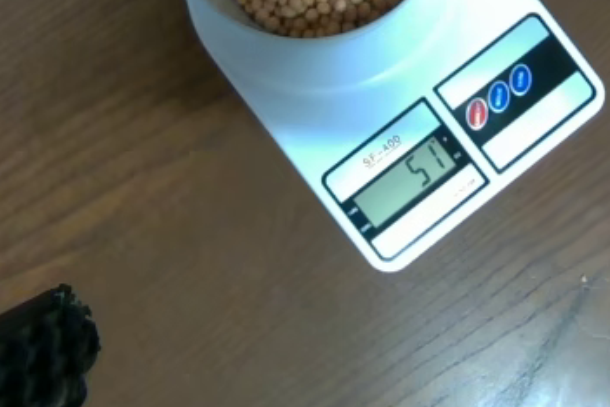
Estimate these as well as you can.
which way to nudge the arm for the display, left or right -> right
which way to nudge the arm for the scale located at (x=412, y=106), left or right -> right
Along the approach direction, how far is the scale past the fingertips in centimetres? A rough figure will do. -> 19
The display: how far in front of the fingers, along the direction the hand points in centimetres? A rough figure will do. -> 18
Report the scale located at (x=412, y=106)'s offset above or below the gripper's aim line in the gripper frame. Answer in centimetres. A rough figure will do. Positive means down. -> 4
